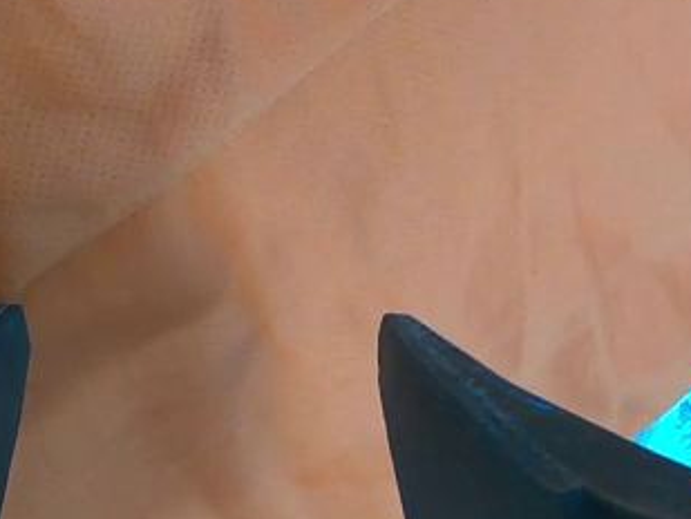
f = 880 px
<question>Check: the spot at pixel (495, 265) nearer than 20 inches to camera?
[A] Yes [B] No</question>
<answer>A</answer>
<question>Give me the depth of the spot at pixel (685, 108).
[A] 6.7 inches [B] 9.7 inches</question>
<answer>B</answer>
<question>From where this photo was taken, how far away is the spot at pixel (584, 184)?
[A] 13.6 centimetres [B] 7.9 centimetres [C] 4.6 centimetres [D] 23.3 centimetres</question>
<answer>D</answer>
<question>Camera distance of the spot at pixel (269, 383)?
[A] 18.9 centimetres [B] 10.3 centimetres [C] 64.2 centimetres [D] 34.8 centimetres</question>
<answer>A</answer>
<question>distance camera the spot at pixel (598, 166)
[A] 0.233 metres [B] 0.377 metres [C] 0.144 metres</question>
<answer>A</answer>
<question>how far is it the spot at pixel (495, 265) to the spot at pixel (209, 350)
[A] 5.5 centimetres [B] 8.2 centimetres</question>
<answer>B</answer>
